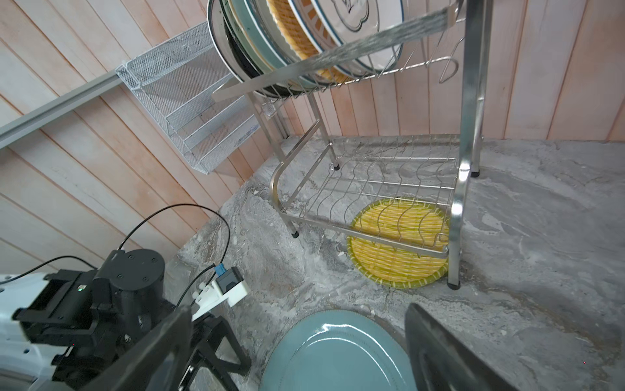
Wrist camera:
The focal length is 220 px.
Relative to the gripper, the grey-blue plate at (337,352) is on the right.
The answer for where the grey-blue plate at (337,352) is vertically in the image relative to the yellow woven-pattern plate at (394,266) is down.
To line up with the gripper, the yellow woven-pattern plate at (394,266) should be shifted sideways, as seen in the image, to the left.
